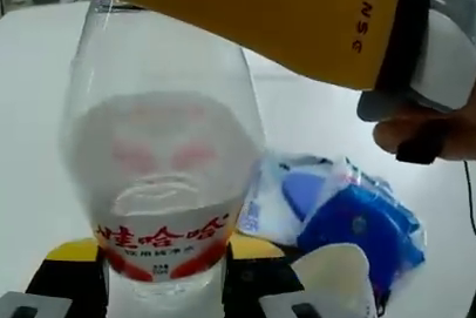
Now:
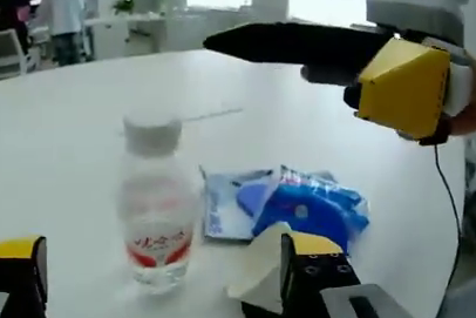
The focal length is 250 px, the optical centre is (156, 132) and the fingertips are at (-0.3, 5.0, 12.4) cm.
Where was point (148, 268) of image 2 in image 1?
[139, 283]
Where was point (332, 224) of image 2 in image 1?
[384, 248]
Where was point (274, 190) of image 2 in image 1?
[339, 190]
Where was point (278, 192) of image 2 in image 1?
[344, 193]
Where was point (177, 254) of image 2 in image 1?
[195, 263]
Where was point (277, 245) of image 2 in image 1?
[352, 274]
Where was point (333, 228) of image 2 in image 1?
[384, 253]
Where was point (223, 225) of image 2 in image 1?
[261, 220]
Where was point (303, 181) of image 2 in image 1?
[364, 184]
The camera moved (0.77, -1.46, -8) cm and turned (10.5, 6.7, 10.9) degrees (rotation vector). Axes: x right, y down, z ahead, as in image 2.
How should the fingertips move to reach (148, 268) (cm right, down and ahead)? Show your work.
Same point in image 1: (139, 283)
Lens distortion: significant, but it mostly cancels in the depth
Without the rotation = (139, 283) rotated by (-10.5, -6.7, -10.9) degrees = (143, 359)
Disparity in y = 359 - 268 = 91 px
Pixels from centre = 359 - 132 = 227 px
Depth = (focal length × move down - pixels from centre × move ahead) / disparity = (250 × (-1.46) - 227 × (-8)) / 91 = (-365 - (-1816)) / 91 = 1451 / 91 = 15.9 cm
Right of the camera ≈ -0.6 cm
Down from the camera ≈ 9.6 cm
Offset = (right, down, depth) - fingertips = (-0.6, 9.6, 15.9) - (-0.3, 5.0, 12.4) = (-0.3, 4.6, 3.5) cm
If I closed now, would that point be between the fingertips? no
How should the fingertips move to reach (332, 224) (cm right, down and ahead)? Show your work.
Same point in image 1: (384, 248)
Lens distortion: too large to triangulate
Depth ≈ 21.1 cm
Right of the camera ≈ 19.5 cm
Down from the camera ≈ 10.2 cm
Offset = (right, down, depth) - fingertips = (19.5, 10.2, 21.1) - (-0.3, 5.0, 12.4) = (19.8, 5.2, 8.7) cm
If I closed now, would that point be between the fingertips? no
